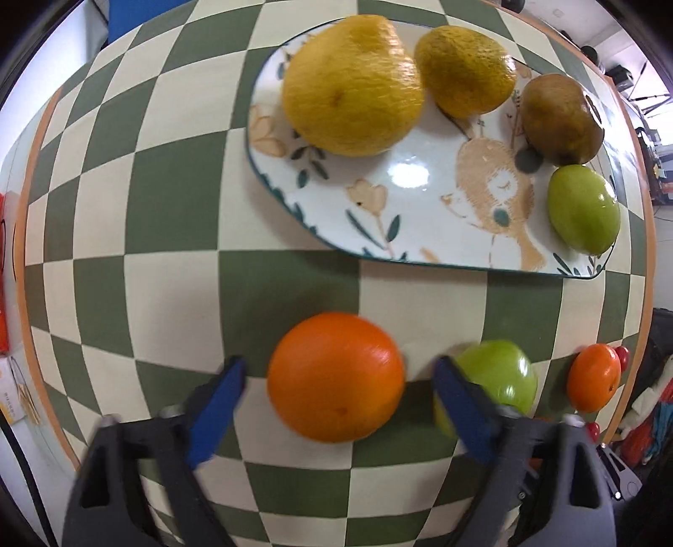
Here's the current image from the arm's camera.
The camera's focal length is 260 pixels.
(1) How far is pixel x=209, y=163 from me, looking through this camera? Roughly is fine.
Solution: About 5 in.
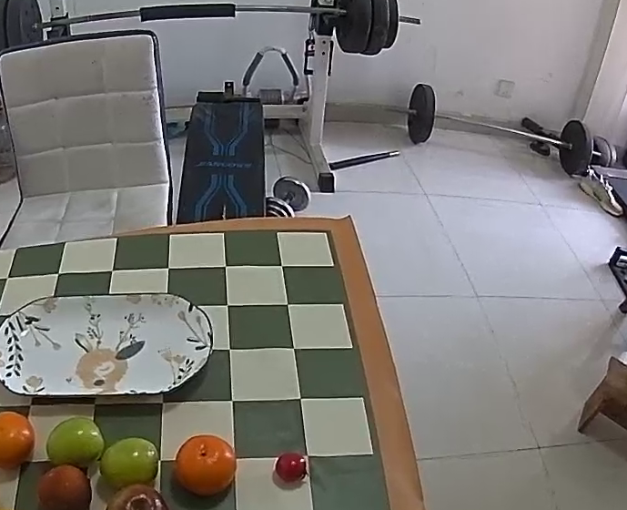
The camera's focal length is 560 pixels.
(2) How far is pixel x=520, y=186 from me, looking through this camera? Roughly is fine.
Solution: About 100 in.
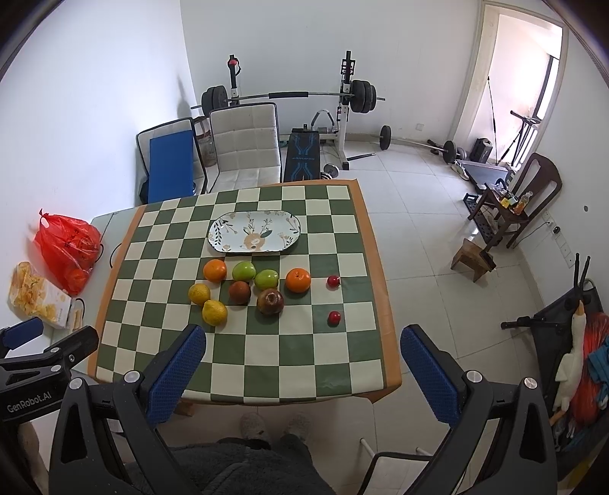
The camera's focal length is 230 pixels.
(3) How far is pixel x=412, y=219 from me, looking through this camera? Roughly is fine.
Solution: About 68 in.
